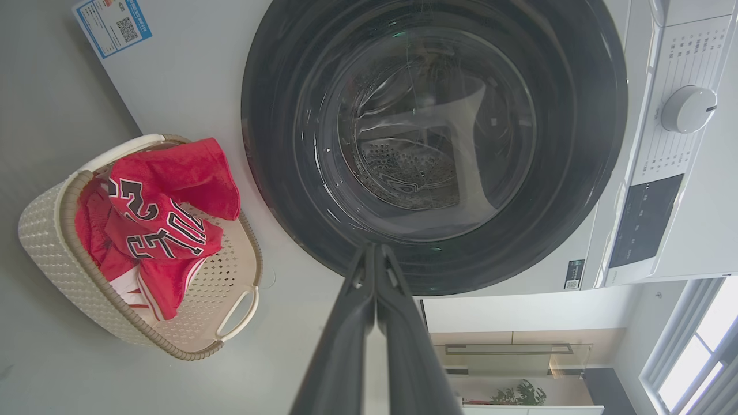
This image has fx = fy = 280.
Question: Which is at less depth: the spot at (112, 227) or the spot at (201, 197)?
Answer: spot at (112, 227)

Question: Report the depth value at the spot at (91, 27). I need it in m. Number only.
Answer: 0.283

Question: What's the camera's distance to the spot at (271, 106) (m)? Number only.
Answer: 0.328

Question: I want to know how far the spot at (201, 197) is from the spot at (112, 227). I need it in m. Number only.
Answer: 0.095

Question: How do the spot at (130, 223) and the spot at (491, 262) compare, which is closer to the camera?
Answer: spot at (130, 223)

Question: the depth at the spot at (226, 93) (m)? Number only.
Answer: 0.323

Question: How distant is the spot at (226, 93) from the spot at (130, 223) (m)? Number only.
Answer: 0.176

